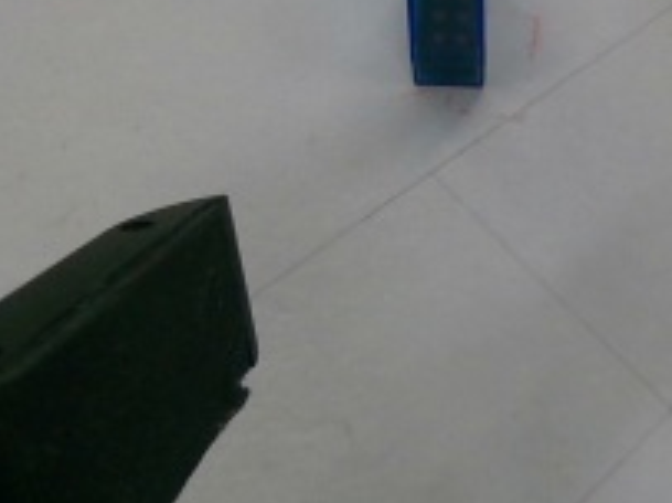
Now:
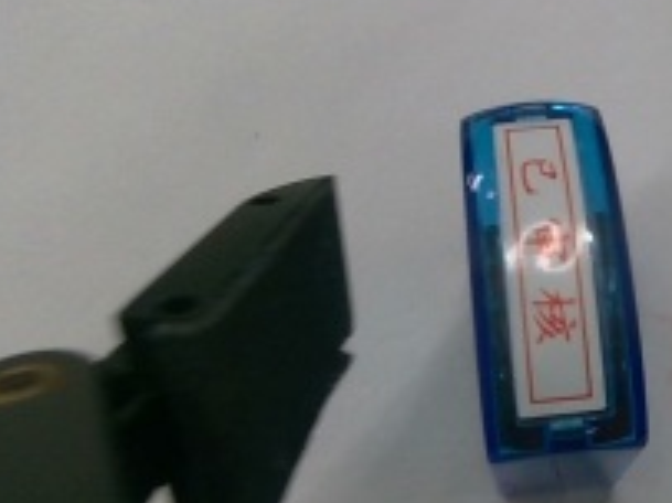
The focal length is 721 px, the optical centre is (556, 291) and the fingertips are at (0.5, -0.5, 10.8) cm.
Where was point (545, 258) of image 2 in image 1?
out of view
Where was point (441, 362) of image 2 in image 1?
[387, 26]
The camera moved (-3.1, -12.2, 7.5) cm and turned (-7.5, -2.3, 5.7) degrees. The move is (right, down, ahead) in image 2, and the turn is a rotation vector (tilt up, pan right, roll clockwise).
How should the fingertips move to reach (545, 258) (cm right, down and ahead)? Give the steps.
Same point in image 1: out of view, so can't triangulate
Depth ≈ 8.8 cm
Right of the camera = (x - centre x) * depth / focal length = (545 - 556) * 8.8 / 721 = -0.1 cm
Down from the camera = (y - centre y) * depth / focal length = (258 - 291) * 8.8 / 721 = -0.4 cm
From the fingertips = (right, down, depth) - fingertips = (-0.1, -0.4, 8.8) - (0.5, -0.5, 10.8) = (-0.6, 0.1, -2.0) cm
Would closing now pinch that exact spot? yes
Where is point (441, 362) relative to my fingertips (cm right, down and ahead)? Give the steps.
Same point in image 1: (387, 26)
Lens distortion: small
Corrected for the turn = (387, 26) rotated by (7.5, 2.3, -5.7) degrees = (377, -66)
Parallax in y = -66 - 362 = -428 px
Pixels from centre = -66 - 291 = -357 px
Depth = (focal length * move down - pixels from centre * move ahead) / parallax = (721 * (-12.2) - (-357) * 7.5) / (-428) = (-8796.2 - (-2677.5)) / (-428) = -6118.7 / (-428) = 14.3 cm
Right of the camera = (x - centre x) * depth / focal length = (441 - 556) * 14.3 / 721 = -2.3 cm
Down from the camera = (y - centre y) * depth / focal length = (362 - 291) * 14.3 / 721 = 1.4 cm
From the fingertips = (right, down, depth) - fingertips = (-2.3, 1.4, 14.3) - (0.5, -0.5, 10.8) = (-2.8, 1.9, 3.5) cm
Would closing now pinch that exact spot? no
